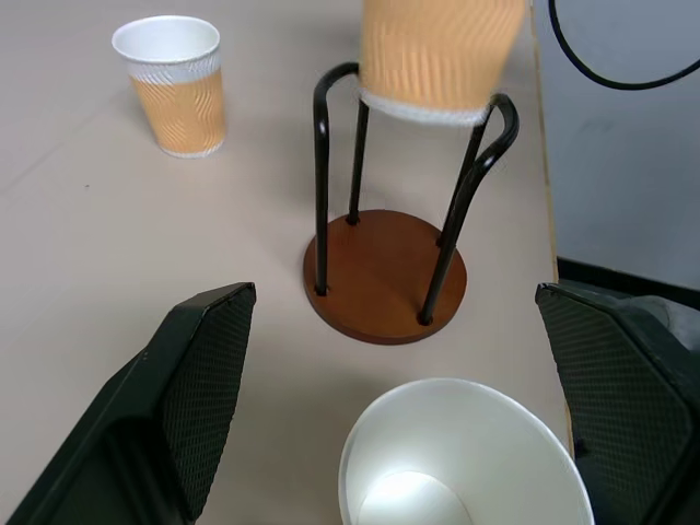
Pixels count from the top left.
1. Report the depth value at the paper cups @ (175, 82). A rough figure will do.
290 mm
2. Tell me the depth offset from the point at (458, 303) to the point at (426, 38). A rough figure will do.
-105 mm
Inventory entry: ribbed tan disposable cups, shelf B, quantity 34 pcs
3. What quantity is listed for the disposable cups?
The listed quantity is 34 pcs.
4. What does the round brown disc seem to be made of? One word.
Wood
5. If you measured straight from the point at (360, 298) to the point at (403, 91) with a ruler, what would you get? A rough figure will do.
126 mm
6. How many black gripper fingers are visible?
Two fingers.
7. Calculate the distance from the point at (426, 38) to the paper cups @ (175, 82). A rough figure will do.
202 mm
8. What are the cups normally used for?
They are normally used for holding drinks.
